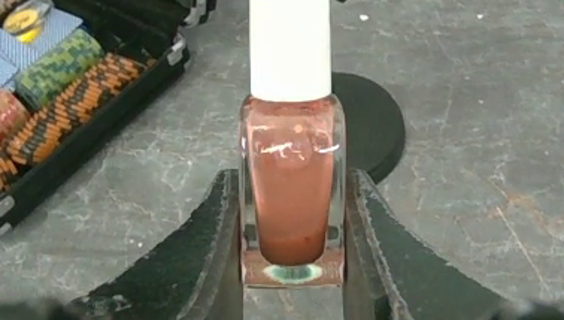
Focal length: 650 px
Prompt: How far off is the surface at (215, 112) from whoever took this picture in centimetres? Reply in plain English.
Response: The depth is 51.3 cm.

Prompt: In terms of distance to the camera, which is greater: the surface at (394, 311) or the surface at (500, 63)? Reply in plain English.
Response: the surface at (500, 63)

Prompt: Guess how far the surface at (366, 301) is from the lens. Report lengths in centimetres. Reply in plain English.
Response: Around 8.8 cm.

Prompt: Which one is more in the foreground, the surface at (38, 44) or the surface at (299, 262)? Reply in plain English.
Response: Should be the surface at (299, 262).

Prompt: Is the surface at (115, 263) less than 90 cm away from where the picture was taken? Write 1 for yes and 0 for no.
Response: 1

